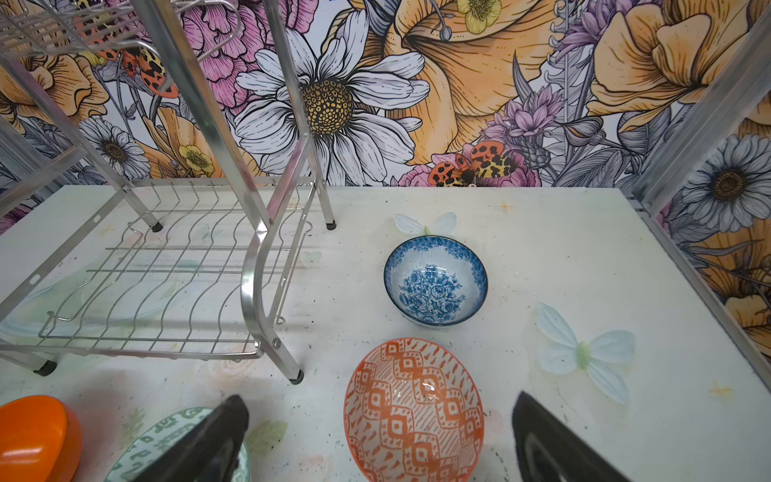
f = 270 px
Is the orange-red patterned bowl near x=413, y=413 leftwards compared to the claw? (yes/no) No.
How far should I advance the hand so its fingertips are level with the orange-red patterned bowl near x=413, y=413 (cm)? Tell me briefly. Looks like 11.3 cm.
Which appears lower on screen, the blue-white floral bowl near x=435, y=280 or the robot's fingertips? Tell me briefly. In the photo, the robot's fingertips appear lower than the blue-white floral bowl near x=435, y=280.
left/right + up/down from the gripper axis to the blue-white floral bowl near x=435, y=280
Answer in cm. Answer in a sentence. To line the gripper up with the blue-white floral bowl near x=435, y=280 in its own frame, it should move 8.1 cm to the right and 10.3 cm down.
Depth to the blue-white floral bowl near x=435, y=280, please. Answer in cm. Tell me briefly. Roughly 36.0 cm from the viewpoint.
